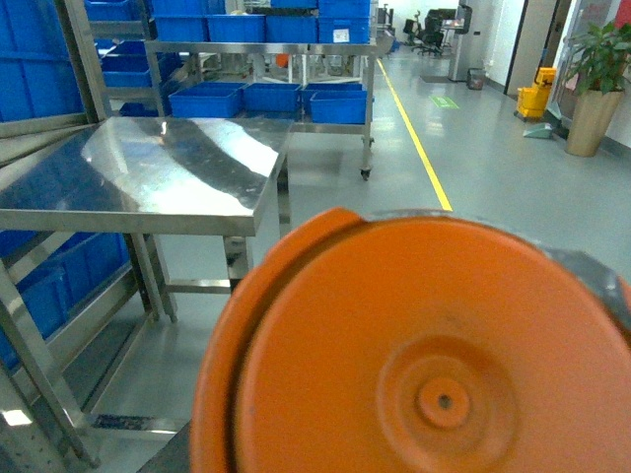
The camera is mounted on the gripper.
From the camera, how far is point x=317, y=398 in centimetres? Round it. Return JSON.
Answer: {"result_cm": 7}
From the camera, how far is point x=108, y=128 in centimetres? Round it. Return JSON.
Answer: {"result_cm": 107}
From the camera, how far is point x=476, y=337 in centimetres? Round it. Return JSON.
Answer: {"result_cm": 8}
